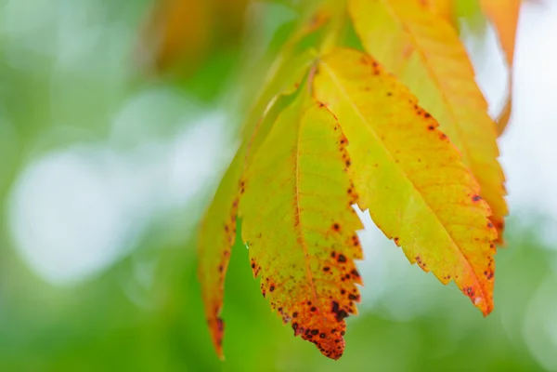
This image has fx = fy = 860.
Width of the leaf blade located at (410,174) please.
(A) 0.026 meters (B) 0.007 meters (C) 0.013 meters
(A) 0.026 meters
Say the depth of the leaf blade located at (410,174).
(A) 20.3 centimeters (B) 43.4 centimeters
(A) 20.3 centimeters
